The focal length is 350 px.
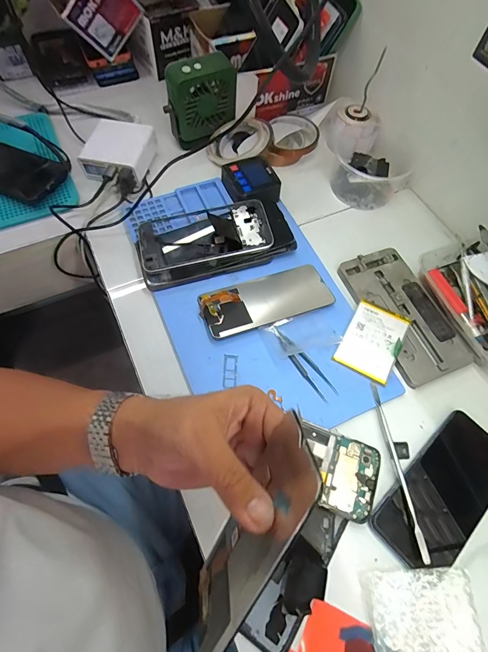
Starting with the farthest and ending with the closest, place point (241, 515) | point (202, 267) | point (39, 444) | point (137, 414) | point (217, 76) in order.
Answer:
point (217, 76) > point (202, 267) > point (39, 444) > point (137, 414) > point (241, 515)

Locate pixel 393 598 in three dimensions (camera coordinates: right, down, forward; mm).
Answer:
(130, 236, 304)

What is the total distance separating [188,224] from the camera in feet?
1.549

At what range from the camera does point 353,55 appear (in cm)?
58.1

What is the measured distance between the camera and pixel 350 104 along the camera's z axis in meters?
0.561

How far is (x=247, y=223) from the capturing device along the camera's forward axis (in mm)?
456

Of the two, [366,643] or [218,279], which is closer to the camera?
[366,643]

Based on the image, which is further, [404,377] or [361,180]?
[361,180]

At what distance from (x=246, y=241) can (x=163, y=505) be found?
0.378 metres

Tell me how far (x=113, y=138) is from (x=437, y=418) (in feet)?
1.860

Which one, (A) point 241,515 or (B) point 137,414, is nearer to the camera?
(A) point 241,515

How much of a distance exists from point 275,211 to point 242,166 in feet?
0.296

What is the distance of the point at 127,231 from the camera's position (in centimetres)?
48.5

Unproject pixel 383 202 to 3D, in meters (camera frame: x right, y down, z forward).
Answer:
(0.213, -0.188, 0.537)

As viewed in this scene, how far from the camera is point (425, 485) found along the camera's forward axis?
611 millimetres

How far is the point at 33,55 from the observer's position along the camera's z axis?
2.021 feet

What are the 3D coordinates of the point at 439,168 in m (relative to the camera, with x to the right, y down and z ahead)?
(0.295, -0.238, 0.531)

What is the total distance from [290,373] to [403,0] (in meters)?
0.618

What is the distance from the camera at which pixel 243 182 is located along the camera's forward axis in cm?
48.8

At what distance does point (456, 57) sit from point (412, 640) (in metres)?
0.677

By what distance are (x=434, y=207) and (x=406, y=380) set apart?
0.295 metres

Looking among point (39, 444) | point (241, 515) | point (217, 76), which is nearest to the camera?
point (241, 515)

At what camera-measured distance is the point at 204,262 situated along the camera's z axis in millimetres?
440
